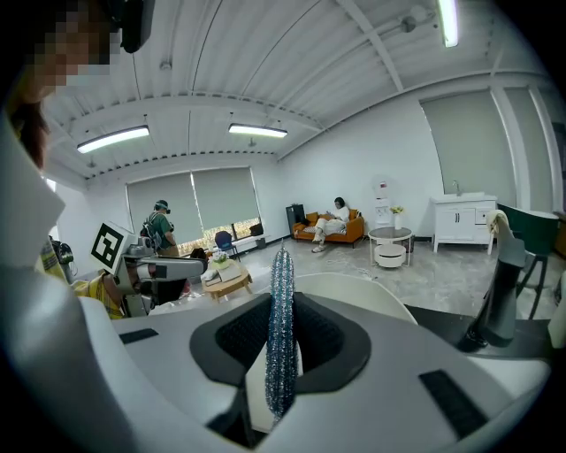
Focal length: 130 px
distance the scrubber at (281, 319) to the surface at (363, 226): 292 centimetres.
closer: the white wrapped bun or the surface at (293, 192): Not in frame.
